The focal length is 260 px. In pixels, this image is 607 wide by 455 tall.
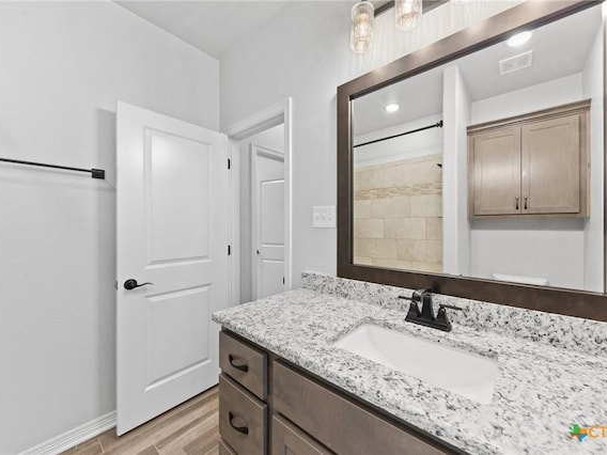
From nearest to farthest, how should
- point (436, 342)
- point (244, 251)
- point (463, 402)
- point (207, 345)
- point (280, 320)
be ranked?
point (463, 402), point (436, 342), point (280, 320), point (207, 345), point (244, 251)

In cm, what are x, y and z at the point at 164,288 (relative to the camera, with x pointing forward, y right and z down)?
(178, -91, 40)

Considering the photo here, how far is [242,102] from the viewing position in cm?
201

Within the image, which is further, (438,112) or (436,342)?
(438,112)

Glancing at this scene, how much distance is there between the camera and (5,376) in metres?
1.38

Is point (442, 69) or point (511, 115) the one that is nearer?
point (511, 115)

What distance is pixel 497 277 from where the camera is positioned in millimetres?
852

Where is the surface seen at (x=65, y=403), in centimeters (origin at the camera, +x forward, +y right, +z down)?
(154, -132, 98)

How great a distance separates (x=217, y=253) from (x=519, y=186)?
6.18ft

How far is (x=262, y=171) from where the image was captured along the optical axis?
9.30 ft

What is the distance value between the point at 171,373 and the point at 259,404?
1.26m

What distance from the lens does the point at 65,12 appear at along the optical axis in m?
1.56

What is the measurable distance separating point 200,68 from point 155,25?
0.36m

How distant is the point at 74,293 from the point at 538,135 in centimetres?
228

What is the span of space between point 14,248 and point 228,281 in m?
1.18

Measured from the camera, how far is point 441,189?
3.22ft

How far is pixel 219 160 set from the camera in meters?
2.08

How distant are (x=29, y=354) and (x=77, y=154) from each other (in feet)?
3.60

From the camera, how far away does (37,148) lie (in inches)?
58.5

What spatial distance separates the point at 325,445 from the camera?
0.66m

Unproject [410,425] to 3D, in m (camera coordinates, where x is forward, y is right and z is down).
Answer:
(0.52, 0.22, 0.41)

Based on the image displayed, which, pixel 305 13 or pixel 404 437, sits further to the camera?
pixel 305 13

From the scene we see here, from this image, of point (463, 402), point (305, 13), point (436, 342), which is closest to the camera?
point (463, 402)
